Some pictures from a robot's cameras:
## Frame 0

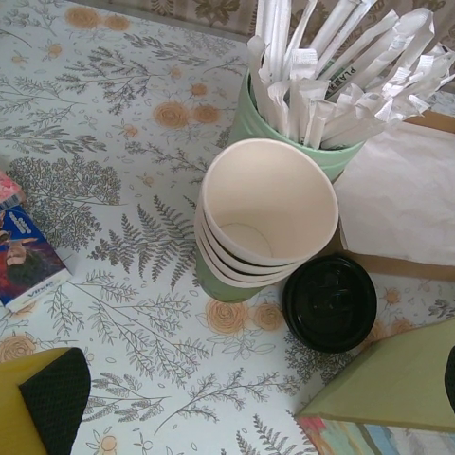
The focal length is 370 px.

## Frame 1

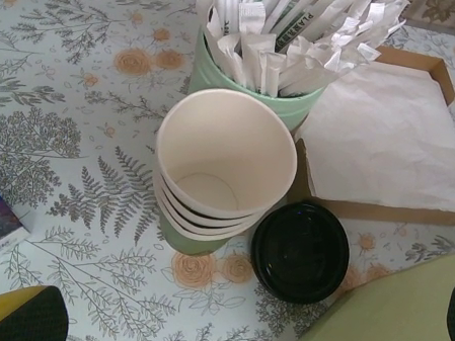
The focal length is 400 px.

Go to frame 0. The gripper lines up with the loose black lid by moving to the right.
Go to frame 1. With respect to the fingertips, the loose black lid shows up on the right side of the frame.
